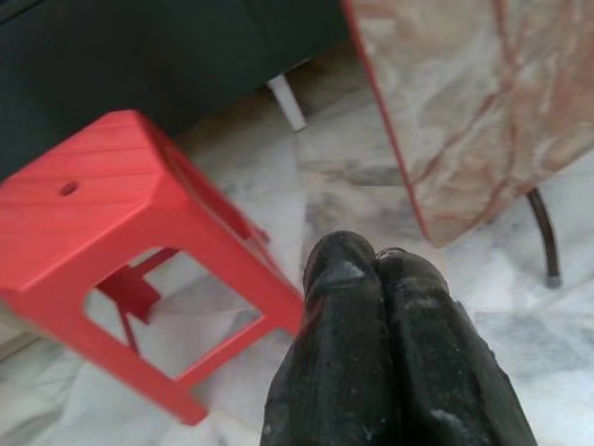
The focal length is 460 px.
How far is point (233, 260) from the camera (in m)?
0.708
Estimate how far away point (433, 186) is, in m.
0.566
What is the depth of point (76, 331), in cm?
64.3
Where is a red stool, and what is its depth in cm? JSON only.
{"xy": [112, 215], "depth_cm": 58.7}
